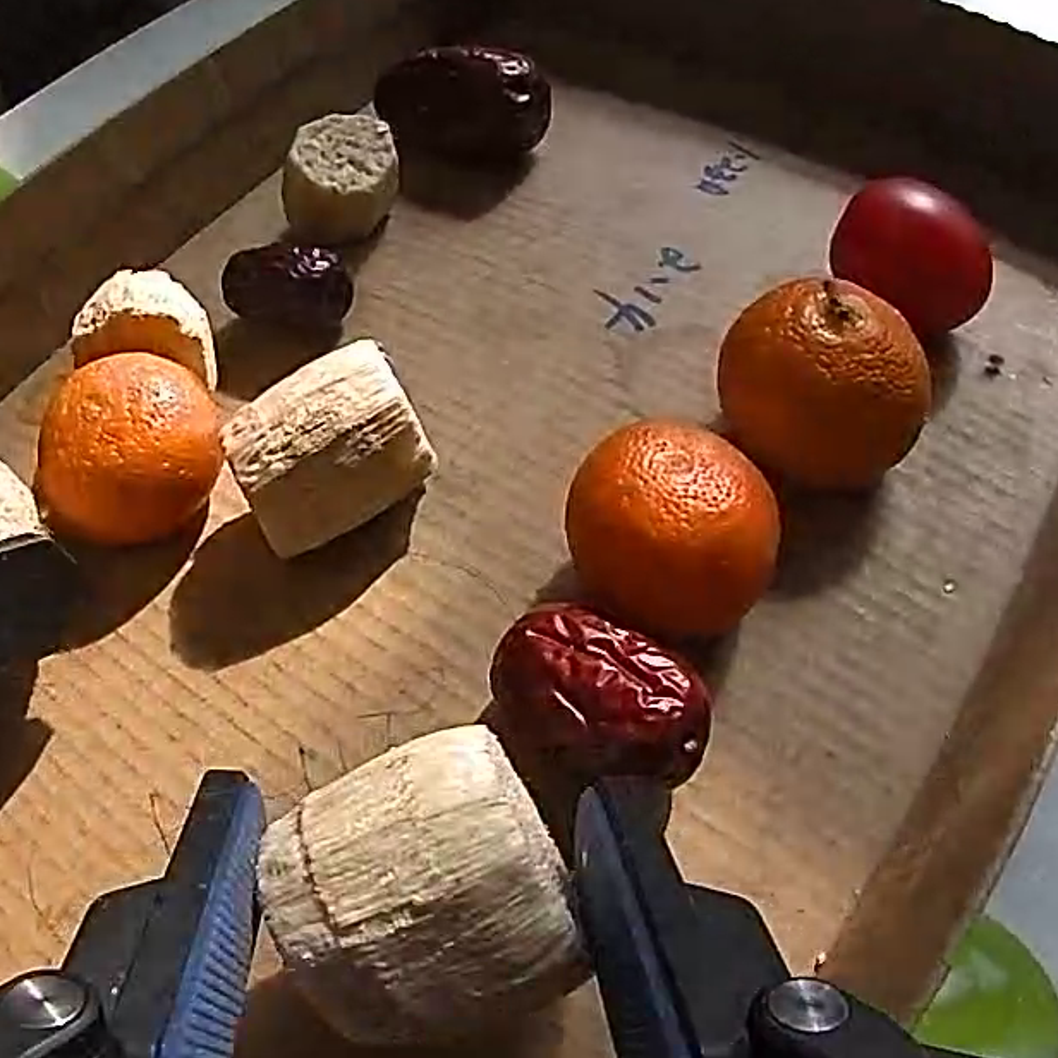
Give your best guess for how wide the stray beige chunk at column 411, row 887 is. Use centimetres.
Roughly 3.3 centimetres.
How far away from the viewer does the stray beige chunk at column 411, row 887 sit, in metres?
0.108 metres from the camera.
